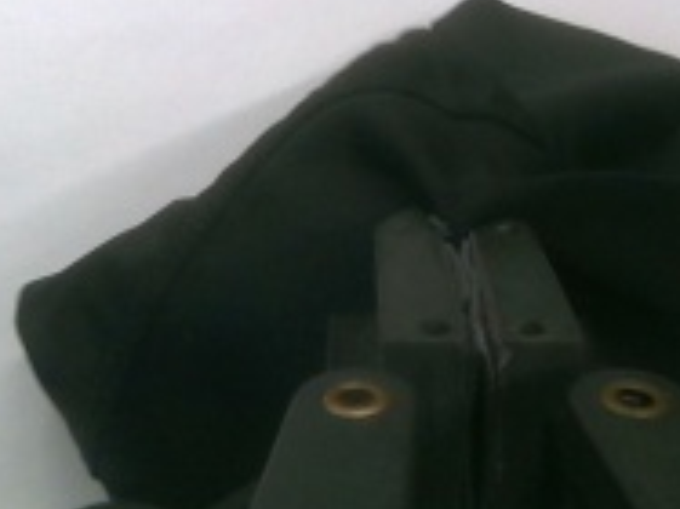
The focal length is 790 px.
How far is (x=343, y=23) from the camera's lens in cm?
28.5

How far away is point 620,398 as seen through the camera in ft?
0.24

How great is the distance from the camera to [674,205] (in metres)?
0.16

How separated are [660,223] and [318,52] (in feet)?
0.48

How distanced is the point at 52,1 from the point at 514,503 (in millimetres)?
227

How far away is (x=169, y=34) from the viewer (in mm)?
255

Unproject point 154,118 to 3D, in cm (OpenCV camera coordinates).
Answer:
(-5.4, -4.0, 23.1)

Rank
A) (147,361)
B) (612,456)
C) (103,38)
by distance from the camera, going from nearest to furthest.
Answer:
(612,456)
(147,361)
(103,38)

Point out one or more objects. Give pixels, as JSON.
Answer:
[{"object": "black cloth", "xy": [616, 172]}]

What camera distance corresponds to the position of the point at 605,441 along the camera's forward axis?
0.216 ft

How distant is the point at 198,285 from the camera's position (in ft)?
0.46

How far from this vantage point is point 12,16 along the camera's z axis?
0.790 ft

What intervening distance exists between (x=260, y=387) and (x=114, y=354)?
0.03 m

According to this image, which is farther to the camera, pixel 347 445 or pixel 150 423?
pixel 150 423

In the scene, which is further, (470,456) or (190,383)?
(190,383)

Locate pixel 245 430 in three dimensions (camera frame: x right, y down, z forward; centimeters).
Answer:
(-1.7, 3.3, 14.9)

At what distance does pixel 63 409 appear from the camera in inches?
6.25
